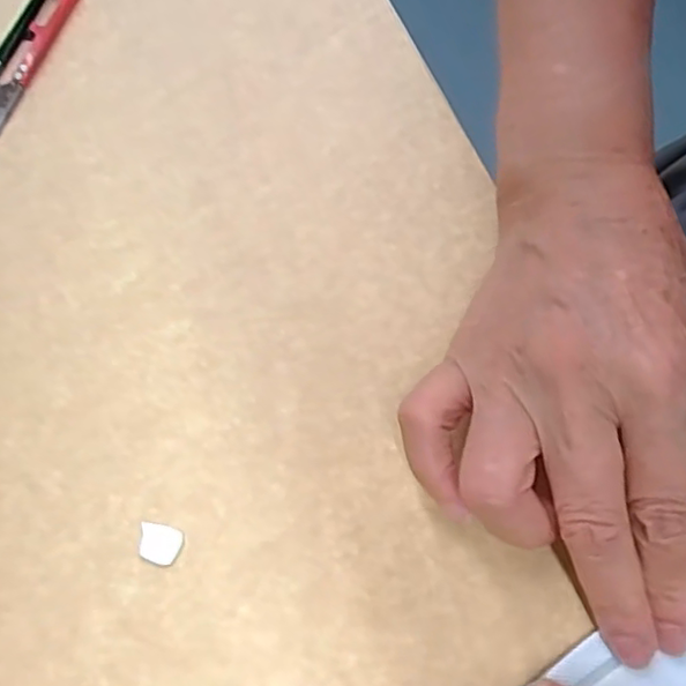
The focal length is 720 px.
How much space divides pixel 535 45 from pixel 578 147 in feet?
0.146

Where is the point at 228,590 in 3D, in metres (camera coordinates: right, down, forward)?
(-0.040, 0.086, 0.247)

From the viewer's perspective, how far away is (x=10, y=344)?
282 millimetres

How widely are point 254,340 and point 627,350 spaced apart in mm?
138

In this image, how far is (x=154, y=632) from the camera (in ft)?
0.796

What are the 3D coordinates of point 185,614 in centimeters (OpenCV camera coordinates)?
(-5.4, 9.3, 24.4)

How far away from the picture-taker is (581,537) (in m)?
0.210

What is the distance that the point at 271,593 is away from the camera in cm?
24.7

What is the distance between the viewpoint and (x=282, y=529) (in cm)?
25.4

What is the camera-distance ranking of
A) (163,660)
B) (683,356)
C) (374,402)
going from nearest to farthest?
1. (683,356)
2. (163,660)
3. (374,402)

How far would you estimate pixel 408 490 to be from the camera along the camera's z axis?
0.847 feet

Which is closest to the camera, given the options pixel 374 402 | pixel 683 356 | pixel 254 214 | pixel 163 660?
pixel 683 356

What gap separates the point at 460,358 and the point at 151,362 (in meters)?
0.121

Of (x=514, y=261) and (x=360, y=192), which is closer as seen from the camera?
(x=514, y=261)

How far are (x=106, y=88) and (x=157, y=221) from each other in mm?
79

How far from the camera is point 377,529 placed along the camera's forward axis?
0.253 m

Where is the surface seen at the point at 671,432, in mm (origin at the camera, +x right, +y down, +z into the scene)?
(93, 25, 206)

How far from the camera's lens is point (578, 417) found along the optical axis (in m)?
0.212

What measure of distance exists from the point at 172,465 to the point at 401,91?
0.194 metres

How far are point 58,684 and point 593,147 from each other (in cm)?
25.5

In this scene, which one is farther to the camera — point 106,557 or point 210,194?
point 210,194

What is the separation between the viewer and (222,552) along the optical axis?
0.252 metres
